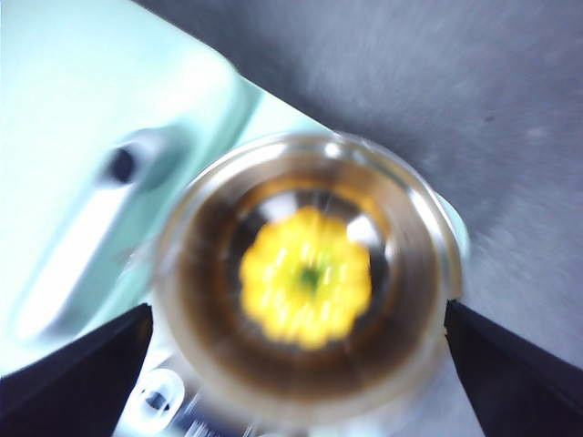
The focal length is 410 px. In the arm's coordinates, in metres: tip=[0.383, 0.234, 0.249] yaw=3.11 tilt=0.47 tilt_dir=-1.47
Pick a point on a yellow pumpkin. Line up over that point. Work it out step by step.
Yellow pumpkin: pixel (307, 276)
Going straight down, the gripper lands at: (312, 288)
Gap right in the picture ~ -0.002 m
Gap up in the picture ~ 0.007 m
Picture right, in the arm's axes = (cos(yaw), sin(yaw)) = (cos(3.11), sin(3.11)) = (-1.000, 0.032)
Picture up, in the arm's axes = (-sin(yaw), cos(yaw)) = (-0.032, -1.000)
Move = gap right * picture right + gap up * picture up = -0.002 * (-1.000, 0.032) + 0.007 * (-0.032, -1.000) = (0.002, -0.007) m
New position = tip + move = (0.383, 0.234) + (0.002, -0.007) = (0.385, 0.227) m
Length of the move = sqrt(0.002**2 + (-0.007)**2) = 0.007 m
Already lined up (within 0.02 m)? 0.007 < 0.02, so yes
